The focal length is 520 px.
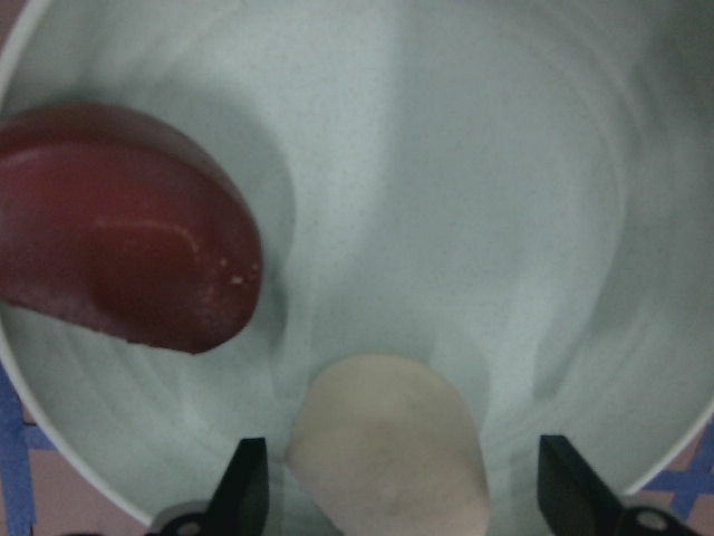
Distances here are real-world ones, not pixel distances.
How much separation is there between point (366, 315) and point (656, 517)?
0.086m

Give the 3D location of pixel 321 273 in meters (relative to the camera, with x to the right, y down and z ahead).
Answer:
(-0.012, 0.002, 0.150)

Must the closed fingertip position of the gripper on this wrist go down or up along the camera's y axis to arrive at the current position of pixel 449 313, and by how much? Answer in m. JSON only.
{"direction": "up", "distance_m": 0.044}

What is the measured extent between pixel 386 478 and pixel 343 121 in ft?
0.304

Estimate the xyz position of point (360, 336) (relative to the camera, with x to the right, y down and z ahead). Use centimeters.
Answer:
(0.0, 2.1, 15.8)

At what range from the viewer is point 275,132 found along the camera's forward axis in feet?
0.443

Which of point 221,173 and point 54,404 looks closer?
point 221,173

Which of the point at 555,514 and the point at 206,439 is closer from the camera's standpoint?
the point at 555,514

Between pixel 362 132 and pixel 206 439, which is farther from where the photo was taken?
pixel 206 439

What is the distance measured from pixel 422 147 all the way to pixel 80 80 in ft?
0.274

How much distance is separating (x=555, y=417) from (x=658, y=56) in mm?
111

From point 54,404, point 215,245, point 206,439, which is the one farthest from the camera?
point 206,439

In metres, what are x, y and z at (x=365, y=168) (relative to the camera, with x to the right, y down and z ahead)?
(0.001, -0.027, 0.140)

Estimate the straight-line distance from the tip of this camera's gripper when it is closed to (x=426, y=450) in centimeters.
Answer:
3.0

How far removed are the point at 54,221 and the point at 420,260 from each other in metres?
0.093

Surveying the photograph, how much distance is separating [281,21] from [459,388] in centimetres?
11.8

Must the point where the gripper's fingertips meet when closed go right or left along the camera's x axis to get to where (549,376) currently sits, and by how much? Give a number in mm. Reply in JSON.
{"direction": "right", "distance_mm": 49}

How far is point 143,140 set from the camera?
101 mm

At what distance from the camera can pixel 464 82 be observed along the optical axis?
134mm

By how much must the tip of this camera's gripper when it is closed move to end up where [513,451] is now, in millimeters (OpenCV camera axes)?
(39, 3, 12)

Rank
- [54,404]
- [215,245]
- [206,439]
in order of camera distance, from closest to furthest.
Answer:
[215,245] < [54,404] < [206,439]

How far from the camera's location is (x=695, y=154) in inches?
5.30

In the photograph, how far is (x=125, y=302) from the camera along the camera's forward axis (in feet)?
0.337

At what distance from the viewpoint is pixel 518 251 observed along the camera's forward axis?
5.97 inches

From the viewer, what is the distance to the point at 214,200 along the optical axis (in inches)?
4.19

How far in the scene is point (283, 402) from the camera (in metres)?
0.164

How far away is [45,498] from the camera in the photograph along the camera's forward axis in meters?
0.177
